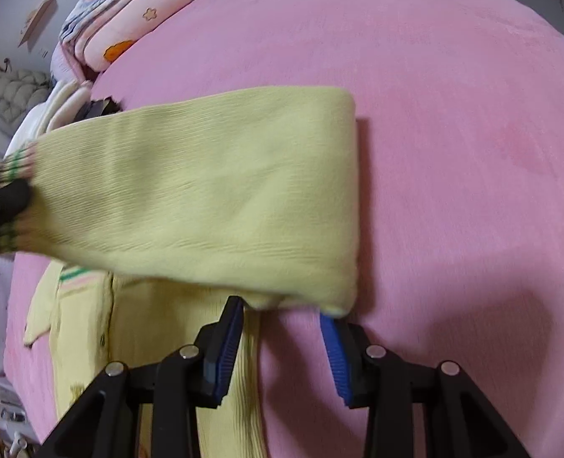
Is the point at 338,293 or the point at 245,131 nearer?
the point at 338,293

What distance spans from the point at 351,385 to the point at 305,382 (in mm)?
49

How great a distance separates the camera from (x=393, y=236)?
11.2 cm

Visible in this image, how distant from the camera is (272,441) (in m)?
0.096

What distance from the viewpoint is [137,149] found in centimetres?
12.7

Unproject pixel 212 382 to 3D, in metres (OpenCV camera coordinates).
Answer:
(-0.021, 0.046, 0.064)

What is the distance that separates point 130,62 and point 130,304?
85.8 centimetres

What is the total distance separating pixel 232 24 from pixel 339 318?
466 millimetres

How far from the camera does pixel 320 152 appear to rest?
0.117 metres

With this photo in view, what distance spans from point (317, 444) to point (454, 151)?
0.164 metres

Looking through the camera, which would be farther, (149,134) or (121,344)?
(121,344)

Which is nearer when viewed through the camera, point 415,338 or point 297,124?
point 415,338

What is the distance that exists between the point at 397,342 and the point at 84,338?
277 mm

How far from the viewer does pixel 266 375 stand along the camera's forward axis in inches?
4.42

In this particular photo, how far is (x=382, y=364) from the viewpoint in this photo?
0.221 ft

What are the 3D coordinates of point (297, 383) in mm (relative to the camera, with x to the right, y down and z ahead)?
(7, 73, 105)

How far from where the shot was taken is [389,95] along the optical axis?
0.144m

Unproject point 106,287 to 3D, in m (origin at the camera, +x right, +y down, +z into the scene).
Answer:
(-0.165, 0.054, 0.195)

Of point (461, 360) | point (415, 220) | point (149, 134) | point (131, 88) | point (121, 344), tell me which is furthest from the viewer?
point (131, 88)

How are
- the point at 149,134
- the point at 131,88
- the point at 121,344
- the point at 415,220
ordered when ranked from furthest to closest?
the point at 131,88, the point at 121,344, the point at 149,134, the point at 415,220

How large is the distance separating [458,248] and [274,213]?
0.281 ft

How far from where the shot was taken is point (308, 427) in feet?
0.307

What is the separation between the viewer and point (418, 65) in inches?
5.64
